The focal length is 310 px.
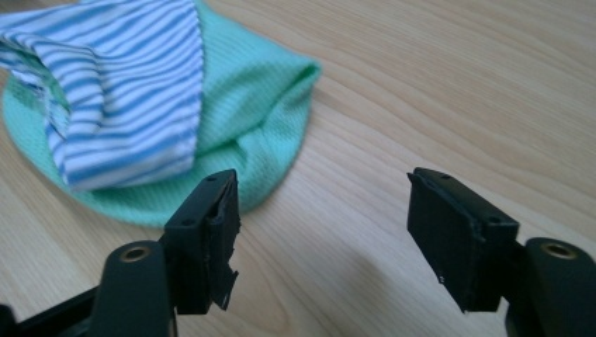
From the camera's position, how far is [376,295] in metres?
0.117

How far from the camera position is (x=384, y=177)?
0.475 ft

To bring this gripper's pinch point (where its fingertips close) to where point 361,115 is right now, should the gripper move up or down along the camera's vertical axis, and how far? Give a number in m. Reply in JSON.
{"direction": "up", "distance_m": 0.035}

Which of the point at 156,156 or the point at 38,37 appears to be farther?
the point at 38,37

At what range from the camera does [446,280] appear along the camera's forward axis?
79 millimetres

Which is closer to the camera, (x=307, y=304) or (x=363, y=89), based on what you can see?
(x=307, y=304)

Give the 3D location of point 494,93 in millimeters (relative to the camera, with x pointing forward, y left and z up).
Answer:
(175, -114, 43)

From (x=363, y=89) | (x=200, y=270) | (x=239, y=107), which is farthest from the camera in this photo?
(x=363, y=89)

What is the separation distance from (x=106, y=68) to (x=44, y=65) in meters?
0.025

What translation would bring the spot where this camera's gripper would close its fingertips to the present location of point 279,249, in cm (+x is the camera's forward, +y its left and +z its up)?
(1.4, 1.6, -2.7)

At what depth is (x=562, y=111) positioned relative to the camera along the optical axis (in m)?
0.169

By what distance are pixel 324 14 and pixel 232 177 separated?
6.71 inches

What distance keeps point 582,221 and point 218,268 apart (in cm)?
15.8

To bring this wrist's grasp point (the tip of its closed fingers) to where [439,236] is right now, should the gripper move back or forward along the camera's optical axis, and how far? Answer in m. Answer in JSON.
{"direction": "back", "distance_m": 0.032}

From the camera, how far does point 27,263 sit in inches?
4.81

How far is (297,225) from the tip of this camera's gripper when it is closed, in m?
0.028

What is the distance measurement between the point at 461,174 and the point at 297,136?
0.081 meters

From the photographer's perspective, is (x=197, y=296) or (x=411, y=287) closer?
(x=197, y=296)

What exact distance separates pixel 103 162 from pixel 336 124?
107mm

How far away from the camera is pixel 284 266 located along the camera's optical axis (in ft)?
0.402

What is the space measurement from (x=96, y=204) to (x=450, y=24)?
0.237 meters

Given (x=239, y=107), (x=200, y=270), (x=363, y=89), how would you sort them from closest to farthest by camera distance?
(x=200, y=270) < (x=239, y=107) < (x=363, y=89)

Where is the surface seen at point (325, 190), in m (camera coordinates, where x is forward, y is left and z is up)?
(0.141, -0.013, -0.010)

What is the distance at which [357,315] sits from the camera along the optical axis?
113 mm

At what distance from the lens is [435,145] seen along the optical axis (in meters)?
0.155

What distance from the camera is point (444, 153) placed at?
153mm

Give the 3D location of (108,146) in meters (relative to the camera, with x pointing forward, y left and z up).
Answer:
(0.119, 0.074, 0.008)
